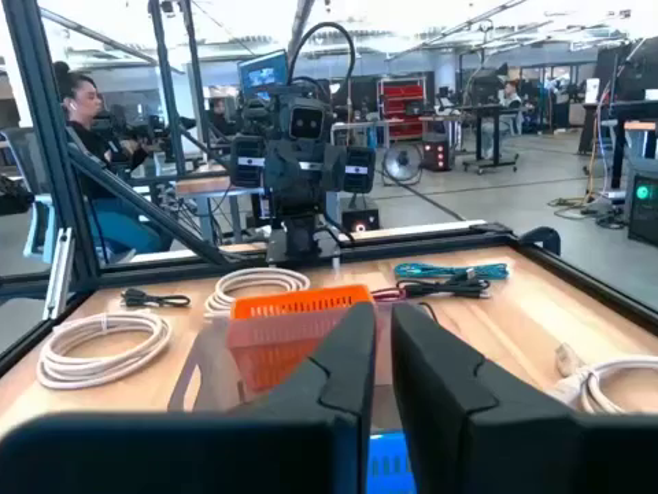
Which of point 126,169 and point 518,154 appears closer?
point 126,169

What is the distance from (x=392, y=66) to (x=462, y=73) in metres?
0.861

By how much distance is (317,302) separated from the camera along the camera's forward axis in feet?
1.637

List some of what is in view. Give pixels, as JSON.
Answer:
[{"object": "person", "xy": [91, 136]}]

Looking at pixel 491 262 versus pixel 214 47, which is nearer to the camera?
pixel 491 262

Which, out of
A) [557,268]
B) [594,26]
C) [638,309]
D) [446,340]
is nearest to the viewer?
[446,340]

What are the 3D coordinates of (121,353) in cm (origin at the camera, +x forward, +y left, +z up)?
(53.5, 24.6, -12.6)

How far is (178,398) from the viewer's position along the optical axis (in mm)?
430

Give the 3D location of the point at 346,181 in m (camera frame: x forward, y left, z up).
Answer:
(0.617, -0.024, 0.090)

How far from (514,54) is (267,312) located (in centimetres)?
582.7

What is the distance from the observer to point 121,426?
0.036 meters

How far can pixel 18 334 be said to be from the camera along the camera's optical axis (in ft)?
2.103

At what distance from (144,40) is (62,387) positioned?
16.280 feet

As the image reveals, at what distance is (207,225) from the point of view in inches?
81.04

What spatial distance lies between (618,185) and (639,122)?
888 millimetres

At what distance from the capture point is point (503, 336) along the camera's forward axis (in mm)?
490

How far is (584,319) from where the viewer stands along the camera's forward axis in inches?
20.04

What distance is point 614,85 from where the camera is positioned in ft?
12.548
